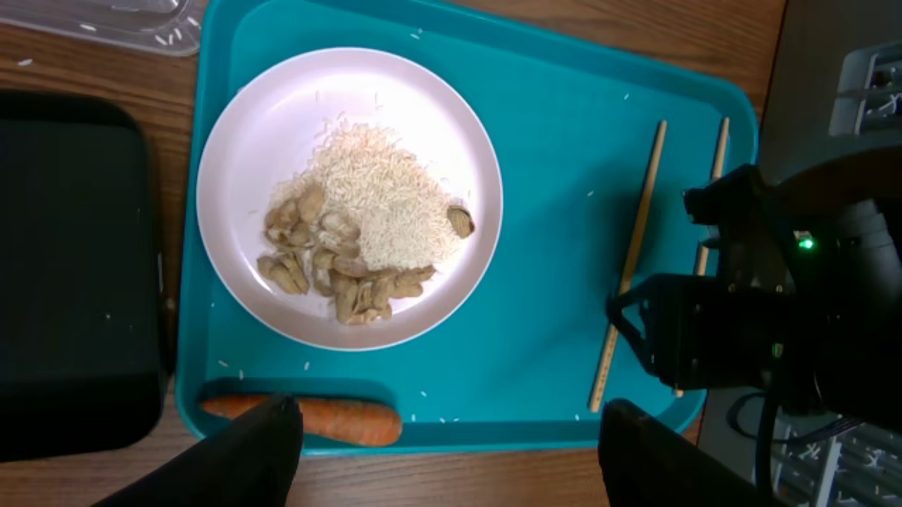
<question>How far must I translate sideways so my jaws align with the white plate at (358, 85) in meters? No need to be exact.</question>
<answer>Left 0.06 m.</answer>
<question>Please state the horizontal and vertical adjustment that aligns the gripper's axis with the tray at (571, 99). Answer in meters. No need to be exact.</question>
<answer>Right 0.09 m / up 0.03 m.</answer>
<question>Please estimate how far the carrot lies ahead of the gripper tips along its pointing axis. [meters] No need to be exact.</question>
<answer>0.15 m.</answer>
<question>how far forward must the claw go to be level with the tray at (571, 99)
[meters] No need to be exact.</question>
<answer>0.28 m.</answer>
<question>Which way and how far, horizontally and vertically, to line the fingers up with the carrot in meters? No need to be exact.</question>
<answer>Left 0.06 m / down 0.16 m.</answer>
